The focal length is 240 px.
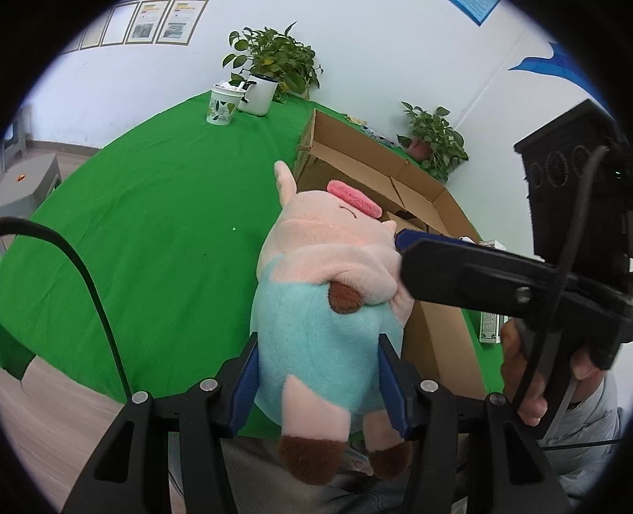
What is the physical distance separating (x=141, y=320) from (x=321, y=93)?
1323mm

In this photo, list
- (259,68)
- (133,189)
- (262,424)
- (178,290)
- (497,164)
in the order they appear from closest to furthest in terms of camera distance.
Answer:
(262,424), (178,290), (133,189), (259,68), (497,164)

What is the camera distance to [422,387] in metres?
0.074

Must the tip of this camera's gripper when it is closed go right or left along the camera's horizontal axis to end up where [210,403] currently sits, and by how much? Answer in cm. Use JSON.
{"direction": "left", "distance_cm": 3.6}

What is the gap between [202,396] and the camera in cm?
6.7

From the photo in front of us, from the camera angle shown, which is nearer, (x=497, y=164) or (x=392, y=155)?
(x=392, y=155)

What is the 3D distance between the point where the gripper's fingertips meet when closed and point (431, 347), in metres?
0.102

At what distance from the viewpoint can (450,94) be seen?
961mm

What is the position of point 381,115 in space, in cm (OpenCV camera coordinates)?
(35.0, -87.2, 111.1)

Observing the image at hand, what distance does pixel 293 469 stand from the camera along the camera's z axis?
7.7 centimetres

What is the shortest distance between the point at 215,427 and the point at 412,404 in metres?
0.064

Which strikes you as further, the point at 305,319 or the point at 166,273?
the point at 166,273

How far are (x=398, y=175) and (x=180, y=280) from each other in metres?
0.554

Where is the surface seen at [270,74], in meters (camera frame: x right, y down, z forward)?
(-0.185, -0.766, 0.693)

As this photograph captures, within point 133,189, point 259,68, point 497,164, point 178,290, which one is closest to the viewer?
point 178,290

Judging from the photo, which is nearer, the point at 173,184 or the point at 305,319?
the point at 305,319

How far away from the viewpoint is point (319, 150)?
1.522 ft

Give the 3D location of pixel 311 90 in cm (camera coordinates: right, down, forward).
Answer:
(-3.7, -94.9, 100.6)

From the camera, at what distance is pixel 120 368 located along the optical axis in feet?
0.344

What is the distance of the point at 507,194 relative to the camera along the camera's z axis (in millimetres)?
808

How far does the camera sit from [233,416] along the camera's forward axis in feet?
0.211

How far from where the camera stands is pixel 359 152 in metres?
0.511

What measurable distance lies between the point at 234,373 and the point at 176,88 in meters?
1.514

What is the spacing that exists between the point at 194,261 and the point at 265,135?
0.358 m

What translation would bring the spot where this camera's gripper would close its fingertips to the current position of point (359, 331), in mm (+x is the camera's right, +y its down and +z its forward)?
(18, -9, -28)

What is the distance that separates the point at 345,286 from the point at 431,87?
147.8cm

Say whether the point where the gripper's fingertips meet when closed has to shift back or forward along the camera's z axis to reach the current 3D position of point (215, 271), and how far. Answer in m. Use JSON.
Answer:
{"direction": "forward", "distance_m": 0.060}
